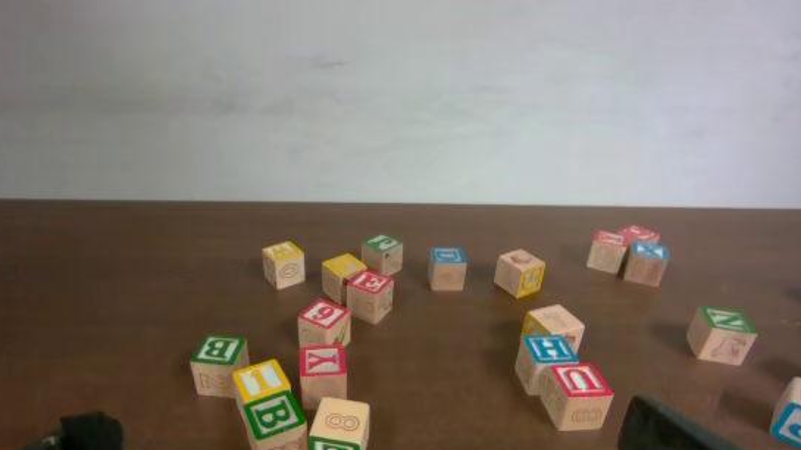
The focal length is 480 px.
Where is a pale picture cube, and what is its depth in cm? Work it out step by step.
Position in the image: (219, 358)
Endpoints: (216, 396), (222, 336)
Size in pixels = √((222 - 216)² + (396 - 336)²) = 60 px
Actual size ≈ 4.1 cm
Distance = focal length · actual size / size in pixels = 480 · 4.1 / 60 = 32.8 cm
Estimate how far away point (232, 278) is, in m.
0.466
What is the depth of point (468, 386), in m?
0.342
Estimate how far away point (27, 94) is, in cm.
56.0
